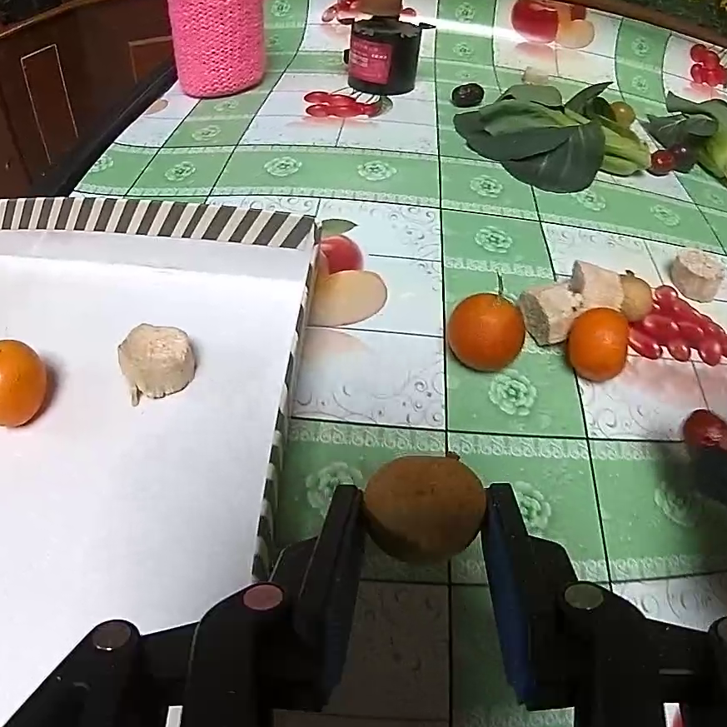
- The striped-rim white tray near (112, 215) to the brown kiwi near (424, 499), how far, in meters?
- Straight line: 0.197 meters.
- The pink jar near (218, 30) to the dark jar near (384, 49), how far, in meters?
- Straight line: 0.130 meters.
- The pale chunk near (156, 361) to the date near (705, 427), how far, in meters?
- Straight line: 0.203 meters.
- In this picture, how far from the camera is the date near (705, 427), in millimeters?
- It's 163 millimeters away.
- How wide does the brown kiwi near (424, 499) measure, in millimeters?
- Roughly 27 millimeters.
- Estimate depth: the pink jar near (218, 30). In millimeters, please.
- Its depth is about 304 millimeters.
